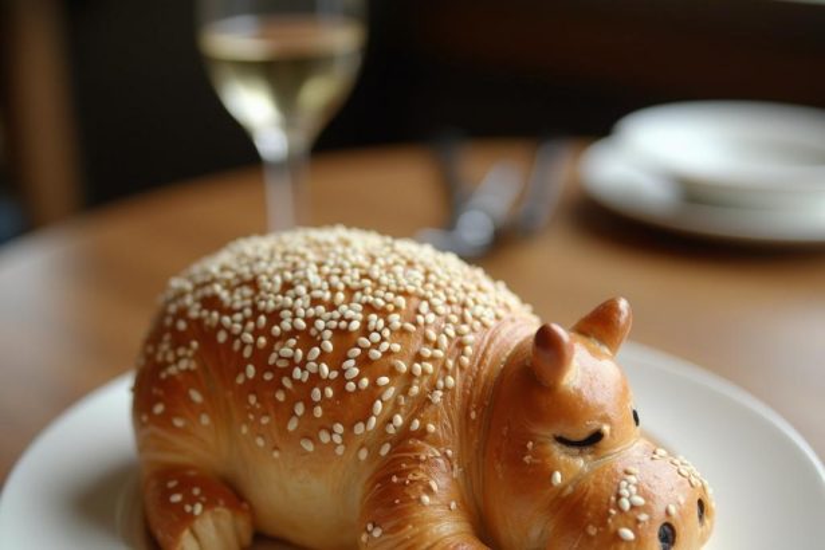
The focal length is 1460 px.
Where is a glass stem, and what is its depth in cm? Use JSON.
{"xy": [283, 177], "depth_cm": 63.8}
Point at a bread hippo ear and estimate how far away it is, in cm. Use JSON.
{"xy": [552, 354], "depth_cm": 36.9}
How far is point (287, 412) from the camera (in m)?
0.393
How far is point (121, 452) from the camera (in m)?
0.432
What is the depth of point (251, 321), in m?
0.406
